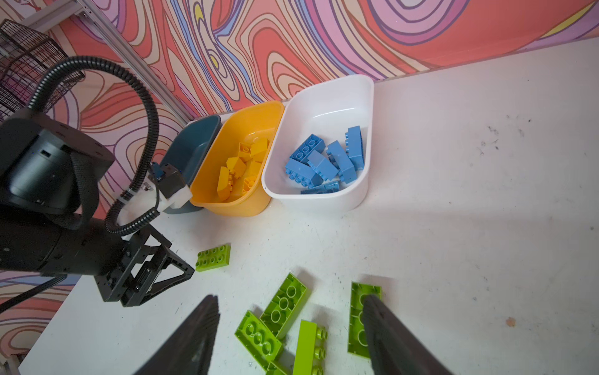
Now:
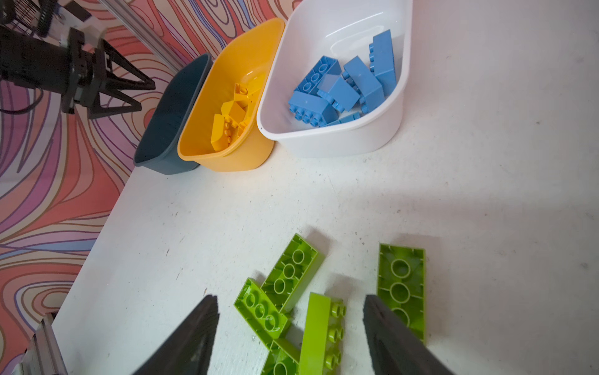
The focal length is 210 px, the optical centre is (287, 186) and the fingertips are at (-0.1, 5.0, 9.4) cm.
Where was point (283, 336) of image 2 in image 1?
[277, 359]
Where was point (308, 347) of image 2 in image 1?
[299, 363]
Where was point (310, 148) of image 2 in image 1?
[302, 205]
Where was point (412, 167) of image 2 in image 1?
[374, 226]
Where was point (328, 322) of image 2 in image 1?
[314, 343]
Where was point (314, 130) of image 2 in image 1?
[306, 195]
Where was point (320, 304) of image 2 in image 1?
[308, 328]
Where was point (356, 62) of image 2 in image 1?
[336, 145]
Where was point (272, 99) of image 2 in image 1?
[273, 165]
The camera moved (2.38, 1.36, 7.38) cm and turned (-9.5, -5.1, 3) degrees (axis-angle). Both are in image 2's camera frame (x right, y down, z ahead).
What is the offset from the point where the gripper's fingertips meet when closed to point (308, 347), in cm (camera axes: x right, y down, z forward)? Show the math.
Match in image 1: (299, 363)
Lens distortion: small, but non-square pixels can throw off triangulation
Estimated depth ≈ 16.0 cm
Right of the camera ≈ 1.6 cm
Down from the camera ≈ 11.5 cm
Offset = (right, down, depth) - fingertips = (1.6, 11.5, 16.0) - (-0.1, 5.0, 9.4) = (1.7, 6.5, 6.6) cm
Is that point where the fingertips would close? no
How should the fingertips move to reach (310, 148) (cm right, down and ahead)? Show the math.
Match in image 1: (302, 205)
Lens distortion: small, but non-square pixels can throw off triangulation
Estimated depth ≈ 23.5 cm
Right of the camera ≈ 2.6 cm
Down from the camera ≈ -4.0 cm
Offset = (right, down, depth) - fingertips = (2.6, -4.0, 23.5) - (-0.1, 5.0, 9.4) = (2.7, -9.0, 14.1) cm
Is that point where the fingertips would close? no
